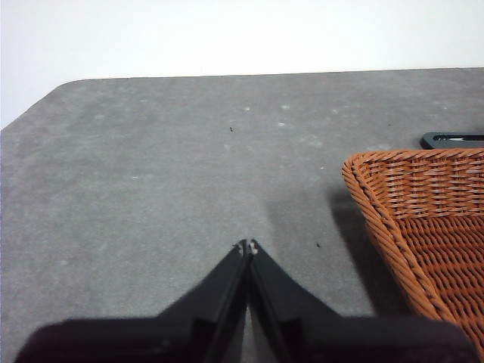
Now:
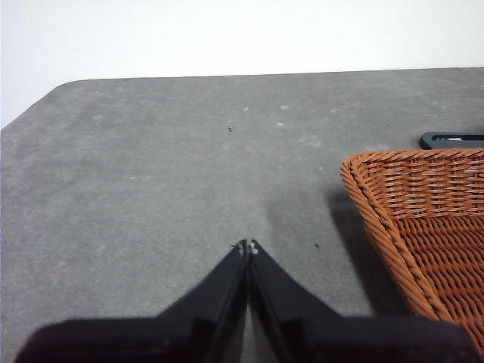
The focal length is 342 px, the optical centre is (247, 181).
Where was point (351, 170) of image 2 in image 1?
[352, 170]
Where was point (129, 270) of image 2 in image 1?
[131, 269]
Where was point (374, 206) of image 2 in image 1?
[376, 206]
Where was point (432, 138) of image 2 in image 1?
[434, 138]
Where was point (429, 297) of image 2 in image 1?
[431, 297]
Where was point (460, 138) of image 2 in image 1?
[461, 138]
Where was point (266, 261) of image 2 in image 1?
on the gripper
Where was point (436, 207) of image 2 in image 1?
[438, 207]
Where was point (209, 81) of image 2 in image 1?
[210, 81]
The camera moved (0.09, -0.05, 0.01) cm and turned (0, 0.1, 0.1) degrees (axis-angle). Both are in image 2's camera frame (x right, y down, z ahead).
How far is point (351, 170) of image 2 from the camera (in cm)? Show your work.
Match in image 1: (352, 170)
Lens distortion: small
Without the rotation = (352, 170) rotated by (0, -0.1, -0.1) degrees = (351, 170)
Disparity in x = 351 - 351 = 0 px, too small to triangulate
Depth: about 28.6 cm
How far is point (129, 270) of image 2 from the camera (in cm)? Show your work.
Match in image 1: (131, 269)
Lens distortion: small
Without the rotation = (131, 269) rotated by (0, -0.1, -0.1) degrees = (130, 269)
Disparity in x = 130 - 129 = 1 px, too small to triangulate
Depth: about 27.9 cm
